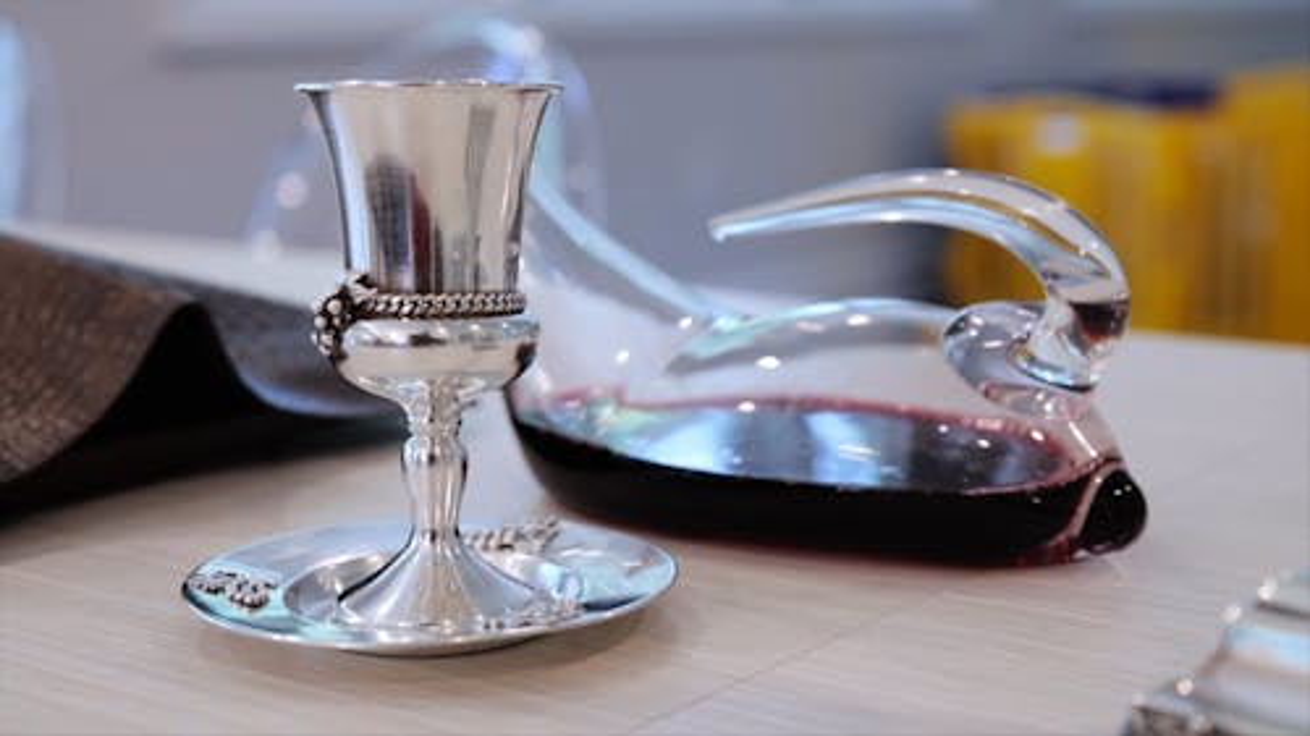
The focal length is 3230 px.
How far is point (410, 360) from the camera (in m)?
0.818
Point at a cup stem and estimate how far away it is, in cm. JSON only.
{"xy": [436, 464], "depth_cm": 84.0}
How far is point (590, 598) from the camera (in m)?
0.840
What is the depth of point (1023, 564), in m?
0.921
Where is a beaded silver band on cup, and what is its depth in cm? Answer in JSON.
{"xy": [402, 307], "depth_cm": 81.8}
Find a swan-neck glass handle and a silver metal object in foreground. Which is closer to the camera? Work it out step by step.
Swan-neck glass handle: pixel (989, 331), depth ≈ 93.7 cm
Silver metal object in foreground: pixel (436, 318), depth ≈ 81.8 cm
Compare the depths: 81.8 < 93.7
Closer: silver metal object in foreground
